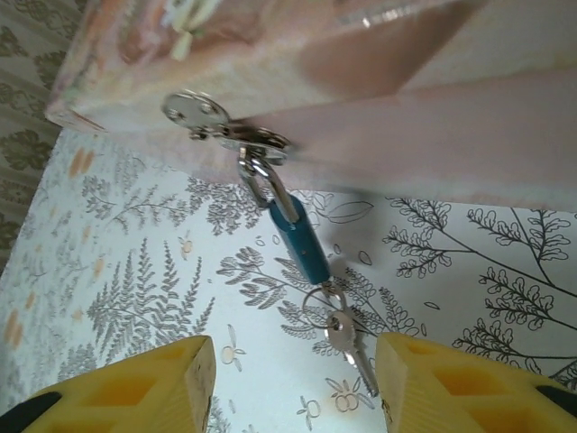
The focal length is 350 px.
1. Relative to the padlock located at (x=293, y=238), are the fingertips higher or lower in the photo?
In the photo, the fingertips appear lower than the padlock located at (x=293, y=238).
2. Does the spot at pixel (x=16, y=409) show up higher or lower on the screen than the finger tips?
In the picture, the spot at pixel (x=16, y=409) appears lower than the finger tips.
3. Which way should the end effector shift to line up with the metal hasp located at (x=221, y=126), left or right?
The answer is left.
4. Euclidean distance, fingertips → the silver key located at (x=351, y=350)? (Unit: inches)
The fingertips are 1.5in from the silver key located at (x=351, y=350).
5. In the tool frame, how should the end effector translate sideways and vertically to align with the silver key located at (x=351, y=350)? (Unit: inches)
To center the silver key located at (x=351, y=350) on the tool axis, the gripper moves 0.8in right and 0.9in down.
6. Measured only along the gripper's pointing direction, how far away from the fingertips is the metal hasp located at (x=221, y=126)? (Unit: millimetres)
24mm along the approach axis.
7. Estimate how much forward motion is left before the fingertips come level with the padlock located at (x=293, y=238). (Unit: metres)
0.030m in the pointing direction.
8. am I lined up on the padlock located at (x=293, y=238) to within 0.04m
yes
